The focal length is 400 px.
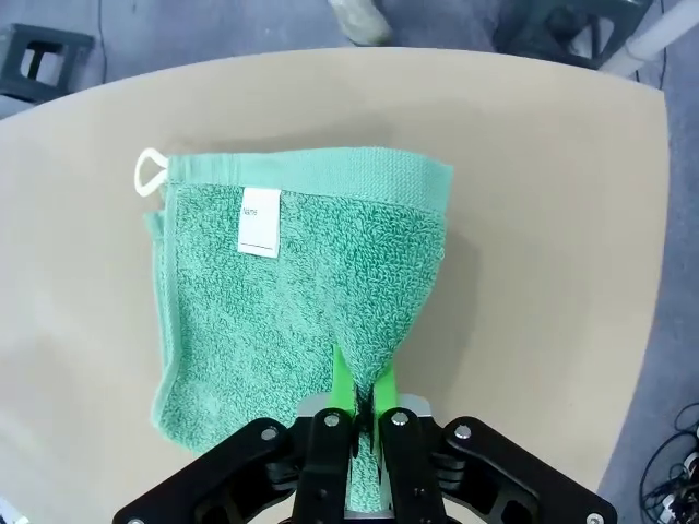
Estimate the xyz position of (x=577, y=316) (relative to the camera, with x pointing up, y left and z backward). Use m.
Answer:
(-0.023, -0.119, -0.185)

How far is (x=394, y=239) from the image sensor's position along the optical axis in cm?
12.3

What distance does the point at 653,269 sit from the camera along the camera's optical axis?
0.17 meters

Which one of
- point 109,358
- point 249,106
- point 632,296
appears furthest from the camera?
point 109,358

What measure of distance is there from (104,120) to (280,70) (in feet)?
0.47

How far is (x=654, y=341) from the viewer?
95.7 cm

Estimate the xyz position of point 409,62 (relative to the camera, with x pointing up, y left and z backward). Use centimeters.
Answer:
(11.0, -3.0, -18.8)

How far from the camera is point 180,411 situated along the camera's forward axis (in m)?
0.20

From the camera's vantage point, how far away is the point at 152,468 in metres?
0.27

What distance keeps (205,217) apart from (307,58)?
0.10 metres

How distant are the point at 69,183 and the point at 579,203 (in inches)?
13.64

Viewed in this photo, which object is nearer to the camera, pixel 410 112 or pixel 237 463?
pixel 237 463

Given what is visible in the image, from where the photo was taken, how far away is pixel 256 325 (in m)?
0.19

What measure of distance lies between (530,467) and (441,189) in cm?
9.1

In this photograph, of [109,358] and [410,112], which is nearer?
[410,112]

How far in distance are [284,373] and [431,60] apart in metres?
0.17

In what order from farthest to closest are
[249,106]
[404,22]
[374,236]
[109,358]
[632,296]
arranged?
[404,22], [109,358], [249,106], [632,296], [374,236]

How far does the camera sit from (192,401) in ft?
0.65

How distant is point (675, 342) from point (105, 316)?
1402 mm

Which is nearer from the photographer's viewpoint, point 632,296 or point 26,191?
point 632,296

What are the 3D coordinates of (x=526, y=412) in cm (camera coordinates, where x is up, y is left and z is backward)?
(-7.8, -9.8, -19.8)

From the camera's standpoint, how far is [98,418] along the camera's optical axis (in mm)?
278

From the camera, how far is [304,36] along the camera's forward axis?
1.06 metres
